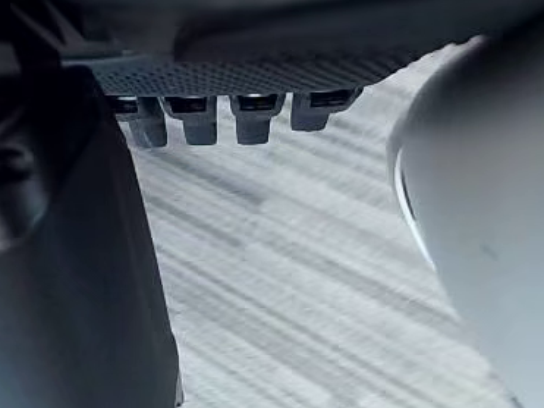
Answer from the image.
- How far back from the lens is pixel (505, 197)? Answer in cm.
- 7.9 centimetres
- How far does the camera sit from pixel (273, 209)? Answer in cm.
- 62.2 centimetres
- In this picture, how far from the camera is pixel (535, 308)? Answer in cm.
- 7.8 centimetres
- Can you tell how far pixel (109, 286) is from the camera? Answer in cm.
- 5.9 centimetres
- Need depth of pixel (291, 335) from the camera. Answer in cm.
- 62.5 centimetres
